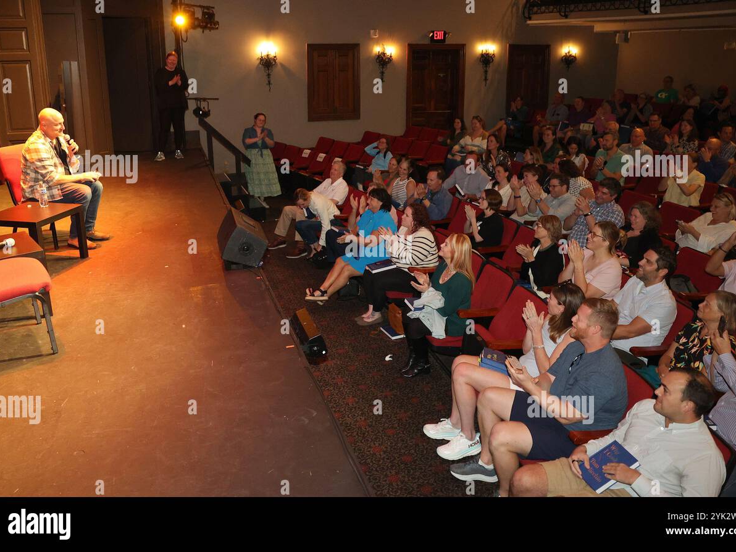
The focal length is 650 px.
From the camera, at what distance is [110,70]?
10333mm

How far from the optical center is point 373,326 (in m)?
5.29

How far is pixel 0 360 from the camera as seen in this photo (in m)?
4.07

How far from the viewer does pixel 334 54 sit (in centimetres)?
1211

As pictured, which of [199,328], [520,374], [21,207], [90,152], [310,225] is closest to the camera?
[520,374]

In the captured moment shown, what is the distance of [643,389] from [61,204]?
4.94 metres

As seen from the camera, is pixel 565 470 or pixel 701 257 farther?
pixel 701 257

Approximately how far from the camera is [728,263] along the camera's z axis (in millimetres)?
4255

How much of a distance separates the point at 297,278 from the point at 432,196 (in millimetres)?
1633

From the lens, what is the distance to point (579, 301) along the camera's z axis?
339cm

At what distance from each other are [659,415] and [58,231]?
234 inches

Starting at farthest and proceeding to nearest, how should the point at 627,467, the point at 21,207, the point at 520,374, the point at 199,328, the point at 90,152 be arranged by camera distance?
1. the point at 90,152
2. the point at 21,207
3. the point at 199,328
4. the point at 520,374
5. the point at 627,467

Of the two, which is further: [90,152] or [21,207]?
[90,152]

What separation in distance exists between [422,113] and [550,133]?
15.6 ft

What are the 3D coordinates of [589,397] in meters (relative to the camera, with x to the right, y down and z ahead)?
(1.02, 0.56, 2.96)

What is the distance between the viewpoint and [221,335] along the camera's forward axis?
14.8 feet

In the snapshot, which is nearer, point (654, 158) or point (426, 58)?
point (654, 158)

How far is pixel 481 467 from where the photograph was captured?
335 centimetres

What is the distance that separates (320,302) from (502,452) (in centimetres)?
306

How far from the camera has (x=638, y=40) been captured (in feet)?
48.7

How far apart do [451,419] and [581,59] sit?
12.6 meters

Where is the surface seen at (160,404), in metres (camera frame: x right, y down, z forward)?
(-1.17, 0.72, 3.67)

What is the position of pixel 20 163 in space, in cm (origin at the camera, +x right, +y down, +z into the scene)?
(-318, -103, 600)
